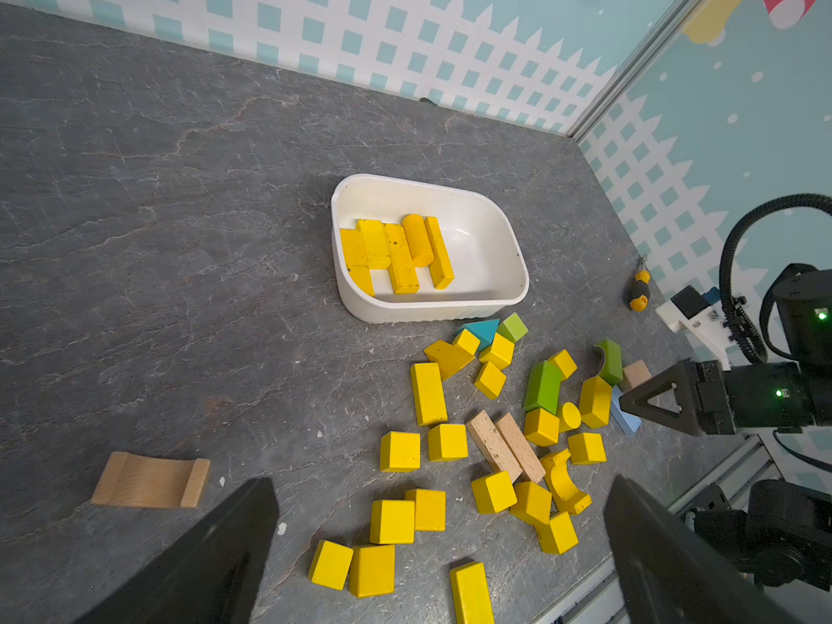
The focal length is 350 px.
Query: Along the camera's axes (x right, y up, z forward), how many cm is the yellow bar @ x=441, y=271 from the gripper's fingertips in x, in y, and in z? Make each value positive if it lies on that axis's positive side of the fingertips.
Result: [0.6, 8.9, 34.8]
